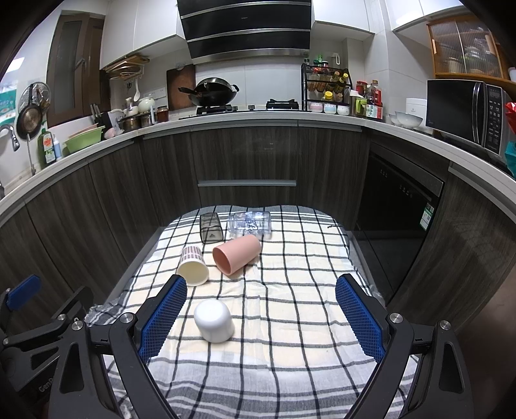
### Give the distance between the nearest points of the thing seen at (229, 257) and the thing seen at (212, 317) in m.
0.115

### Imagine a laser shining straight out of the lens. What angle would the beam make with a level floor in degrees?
28

